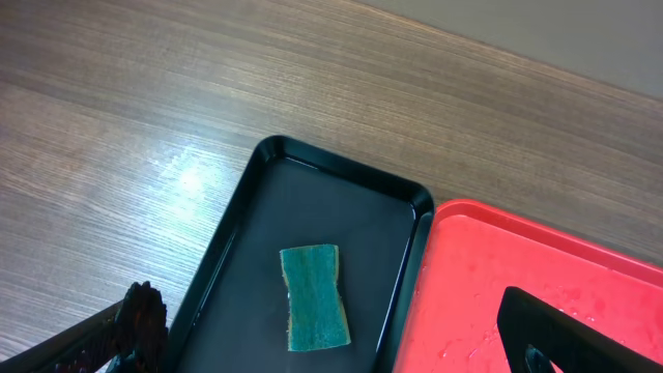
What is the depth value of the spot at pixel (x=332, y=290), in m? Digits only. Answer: 0.304
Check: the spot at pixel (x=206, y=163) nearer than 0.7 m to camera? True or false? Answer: True
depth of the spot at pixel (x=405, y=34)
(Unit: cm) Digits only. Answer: 44.2
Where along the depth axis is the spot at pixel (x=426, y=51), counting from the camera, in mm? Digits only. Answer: 436
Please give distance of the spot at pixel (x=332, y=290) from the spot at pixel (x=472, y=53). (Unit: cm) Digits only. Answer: 35.5
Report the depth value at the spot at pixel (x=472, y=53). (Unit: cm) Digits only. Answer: 44.0
